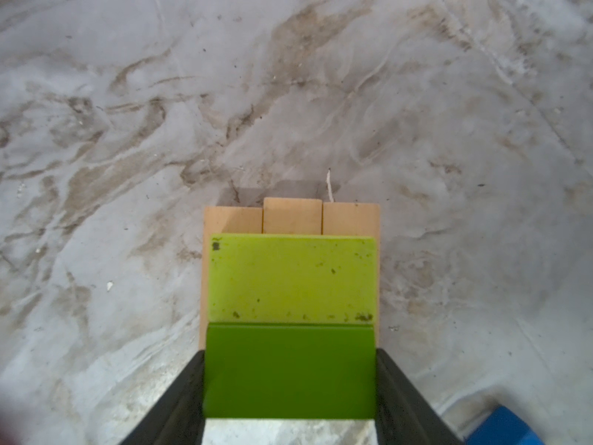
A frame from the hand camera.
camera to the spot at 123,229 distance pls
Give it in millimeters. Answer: 115 millimeters
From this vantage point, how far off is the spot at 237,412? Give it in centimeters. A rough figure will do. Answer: 9 centimeters
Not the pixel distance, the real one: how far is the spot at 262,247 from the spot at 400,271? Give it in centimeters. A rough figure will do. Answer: 7 centimeters
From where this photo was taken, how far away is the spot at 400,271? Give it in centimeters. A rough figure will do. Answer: 12 centimeters
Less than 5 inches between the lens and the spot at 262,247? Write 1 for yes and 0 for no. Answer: 1
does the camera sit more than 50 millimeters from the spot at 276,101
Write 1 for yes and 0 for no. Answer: 1
